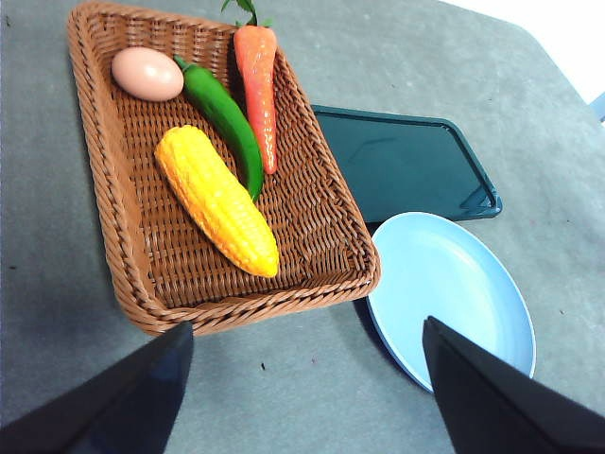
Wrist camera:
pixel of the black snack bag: not in frame
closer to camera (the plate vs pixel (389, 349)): pixel (389, 349)
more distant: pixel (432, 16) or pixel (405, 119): pixel (432, 16)
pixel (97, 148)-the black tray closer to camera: pixel (97, 148)
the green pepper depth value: 395 millimeters
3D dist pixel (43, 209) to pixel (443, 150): 484 millimeters
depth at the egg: 370 millimeters
